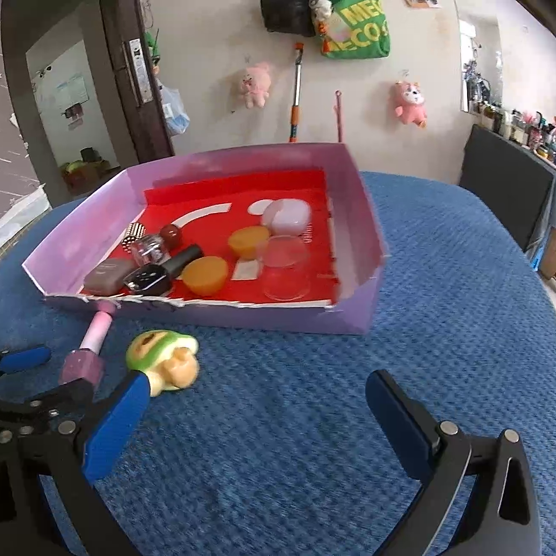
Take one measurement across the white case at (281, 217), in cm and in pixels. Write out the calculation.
True size ≈ 4.6 cm
Opposite edges: (262, 217), (310, 217)
Apparent size = 310 − 262 = 48 px
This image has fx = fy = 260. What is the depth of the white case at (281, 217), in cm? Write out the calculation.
Distance from the camera = focal length × true size / apparent size = 260 × 4.6 / 48 = 24.9 cm
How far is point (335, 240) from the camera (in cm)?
23.4
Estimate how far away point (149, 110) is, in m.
0.61
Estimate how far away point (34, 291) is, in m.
0.27
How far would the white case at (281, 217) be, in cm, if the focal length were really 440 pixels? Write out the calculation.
Distance from the camera = focal length × true size / apparent size = 440 × 4.6 / 48 = 42.2 cm
